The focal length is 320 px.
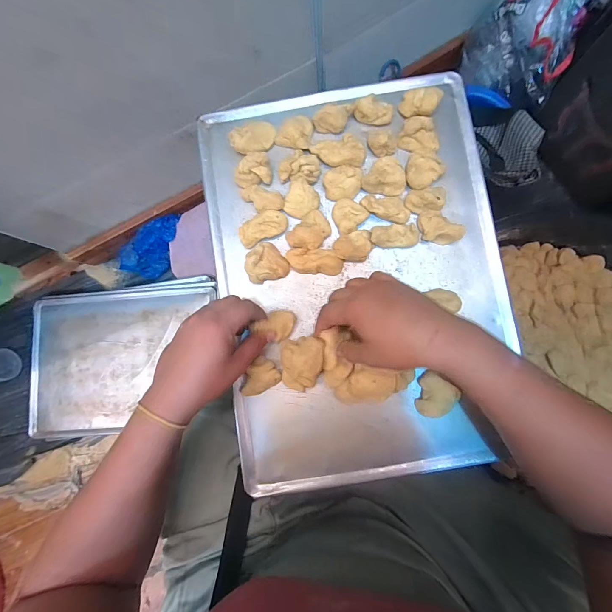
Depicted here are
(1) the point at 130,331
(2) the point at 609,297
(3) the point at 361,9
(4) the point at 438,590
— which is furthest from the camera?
(1) the point at 130,331

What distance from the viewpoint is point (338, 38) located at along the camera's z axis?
0.556m

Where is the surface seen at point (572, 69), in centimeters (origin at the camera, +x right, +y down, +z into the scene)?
(50.8, -45.0, 58.3)

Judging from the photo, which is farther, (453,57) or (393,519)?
(453,57)

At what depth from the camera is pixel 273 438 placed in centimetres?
36.7

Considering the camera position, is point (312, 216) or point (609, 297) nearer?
point (312, 216)

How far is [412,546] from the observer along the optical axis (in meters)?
0.398

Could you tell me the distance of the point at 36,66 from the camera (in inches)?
18.32

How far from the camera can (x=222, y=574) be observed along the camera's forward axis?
1.149 feet

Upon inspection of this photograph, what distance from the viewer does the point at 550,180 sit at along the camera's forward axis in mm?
732

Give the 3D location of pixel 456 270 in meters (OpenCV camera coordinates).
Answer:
(0.177, -0.042, 0.368)

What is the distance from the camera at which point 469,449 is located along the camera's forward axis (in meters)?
0.349

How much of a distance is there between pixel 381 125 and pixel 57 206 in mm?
620

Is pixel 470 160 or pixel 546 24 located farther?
pixel 546 24

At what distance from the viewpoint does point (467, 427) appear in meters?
0.352

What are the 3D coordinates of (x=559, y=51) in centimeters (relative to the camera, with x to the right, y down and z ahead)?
(46.7, -46.9, 56.3)

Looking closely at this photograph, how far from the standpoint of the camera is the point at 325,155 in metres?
0.374

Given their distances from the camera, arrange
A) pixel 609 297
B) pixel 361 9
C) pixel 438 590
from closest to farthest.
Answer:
1. pixel 438 590
2. pixel 361 9
3. pixel 609 297

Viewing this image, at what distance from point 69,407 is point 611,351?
1229 mm

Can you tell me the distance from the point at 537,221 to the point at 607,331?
276mm

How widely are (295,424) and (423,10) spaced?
0.806 meters

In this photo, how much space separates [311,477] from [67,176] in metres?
0.657

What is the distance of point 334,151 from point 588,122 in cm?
60.1
